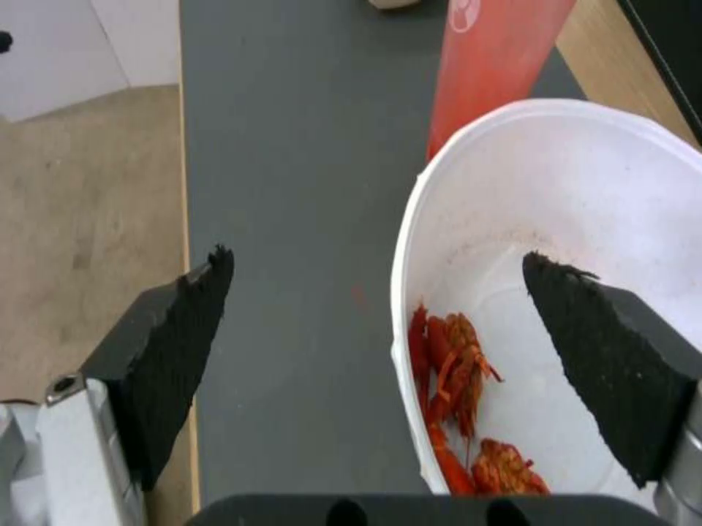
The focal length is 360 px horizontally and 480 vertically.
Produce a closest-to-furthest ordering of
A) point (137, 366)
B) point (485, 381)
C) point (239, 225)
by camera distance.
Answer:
point (137, 366) < point (485, 381) < point (239, 225)

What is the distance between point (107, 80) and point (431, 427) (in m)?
1.544

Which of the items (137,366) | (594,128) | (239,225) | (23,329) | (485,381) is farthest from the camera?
(23,329)

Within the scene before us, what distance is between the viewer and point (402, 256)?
7.19 inches

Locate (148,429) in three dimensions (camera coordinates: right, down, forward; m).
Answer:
(-0.044, 0.027, 0.077)

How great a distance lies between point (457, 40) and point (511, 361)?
17.0 centimetres

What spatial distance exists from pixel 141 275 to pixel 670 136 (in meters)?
1.193

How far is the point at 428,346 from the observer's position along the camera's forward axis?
0.252 m

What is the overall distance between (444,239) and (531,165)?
0.221ft

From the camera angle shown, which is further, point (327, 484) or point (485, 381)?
point (485, 381)

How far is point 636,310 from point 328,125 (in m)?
0.281

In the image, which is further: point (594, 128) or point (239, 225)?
point (239, 225)

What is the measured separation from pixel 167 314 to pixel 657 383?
0.367 ft

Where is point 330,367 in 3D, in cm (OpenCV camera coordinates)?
(-1.6, 5.6, 25.2)

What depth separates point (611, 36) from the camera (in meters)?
0.400

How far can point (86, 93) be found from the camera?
4.245 feet

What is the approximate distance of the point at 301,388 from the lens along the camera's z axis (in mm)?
246

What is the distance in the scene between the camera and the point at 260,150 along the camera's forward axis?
1.048ft

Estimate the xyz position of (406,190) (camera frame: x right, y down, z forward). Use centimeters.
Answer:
(4.7, -4.7, 30.7)

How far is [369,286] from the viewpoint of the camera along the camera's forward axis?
0.275 m

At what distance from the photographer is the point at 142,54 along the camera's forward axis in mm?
1287

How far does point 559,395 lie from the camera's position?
25.1 centimetres
